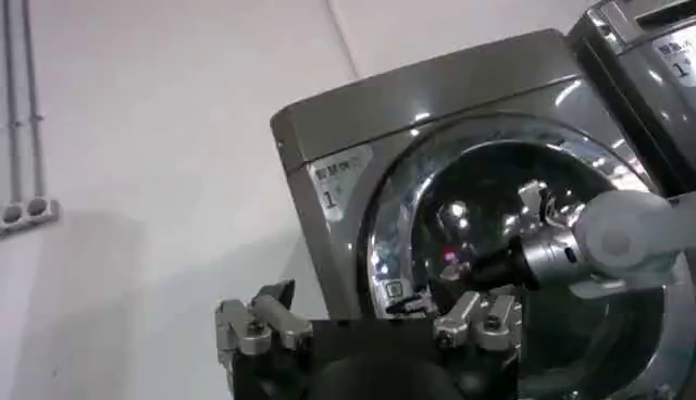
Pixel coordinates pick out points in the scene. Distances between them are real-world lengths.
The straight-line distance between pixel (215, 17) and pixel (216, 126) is 0.61 m.
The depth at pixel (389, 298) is 0.56 m.
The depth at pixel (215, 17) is 1.75 m.
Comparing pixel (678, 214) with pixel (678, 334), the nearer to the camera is pixel (678, 214).
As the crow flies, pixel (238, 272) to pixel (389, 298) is 0.94 m.
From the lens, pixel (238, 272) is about 1.36 m away.
